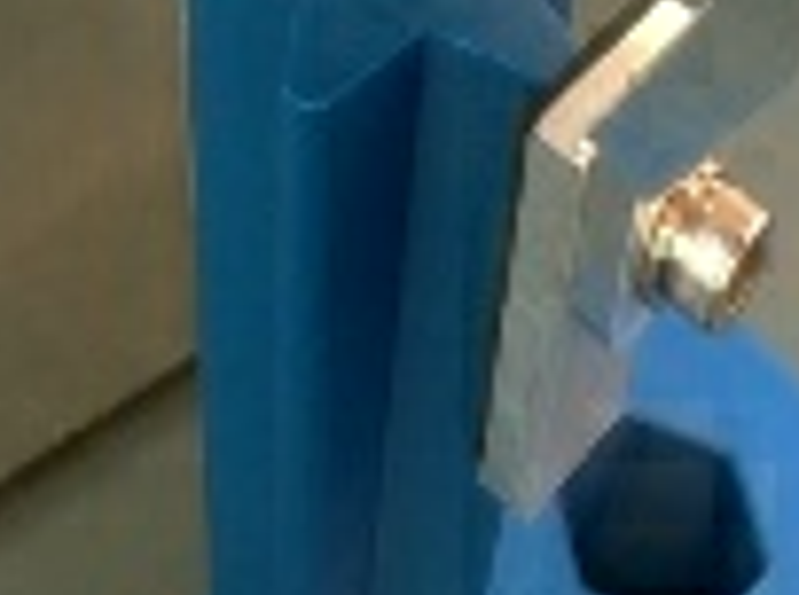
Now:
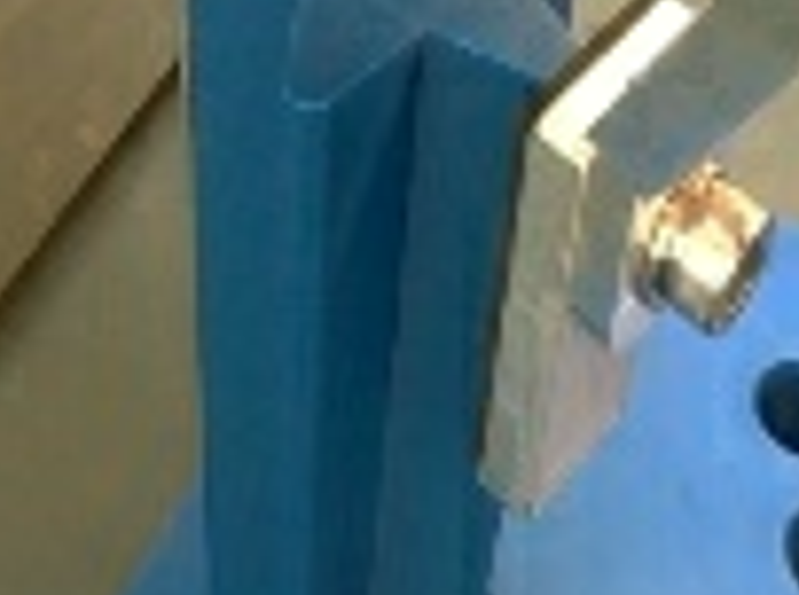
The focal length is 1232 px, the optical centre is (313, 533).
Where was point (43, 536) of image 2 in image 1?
[185, 523]
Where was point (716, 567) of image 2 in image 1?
out of view
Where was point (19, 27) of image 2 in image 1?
hidden
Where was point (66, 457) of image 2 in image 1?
hidden
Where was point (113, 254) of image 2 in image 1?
hidden
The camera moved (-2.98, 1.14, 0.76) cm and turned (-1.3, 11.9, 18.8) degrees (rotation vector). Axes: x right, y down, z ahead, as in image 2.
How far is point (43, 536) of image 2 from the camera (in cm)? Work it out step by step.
Same point in image 1: (185, 523)
Lens distortion: small
Without the rotation = (185, 523) rotated by (1.3, -11.9, -18.8) degrees = (-79, 581)
Parallax in x = -79 − 43 = -122 px
Pixels from centre = -79 − 313 = -392 px
Depth = (focal length × move right − pixels from centre × move ahead) ÷ parallax = (1232 × (-2.98) − (-392) × 0.76) ÷ (-122) = (-3671.36 − (-297.92)) ÷ (-122) = -3373.44 ÷ (-122) = 27.7 cm
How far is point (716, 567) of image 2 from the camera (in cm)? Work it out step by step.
Same point in image 1: out of view, so can't triangulate
Depth by eye ≈ 21.6 cm
